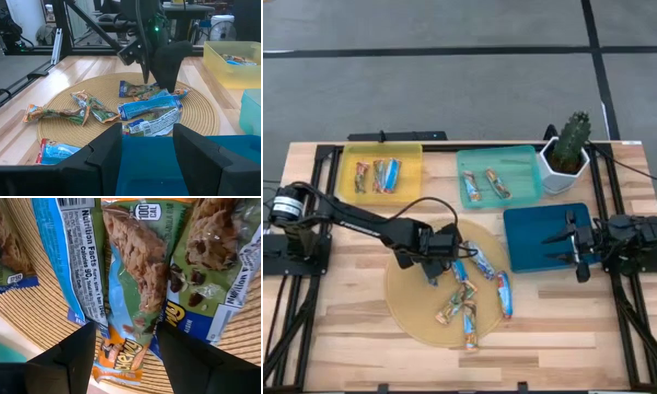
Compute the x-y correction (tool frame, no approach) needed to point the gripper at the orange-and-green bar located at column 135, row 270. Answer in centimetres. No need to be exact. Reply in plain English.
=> I'd say 0 cm right and 4 cm up.
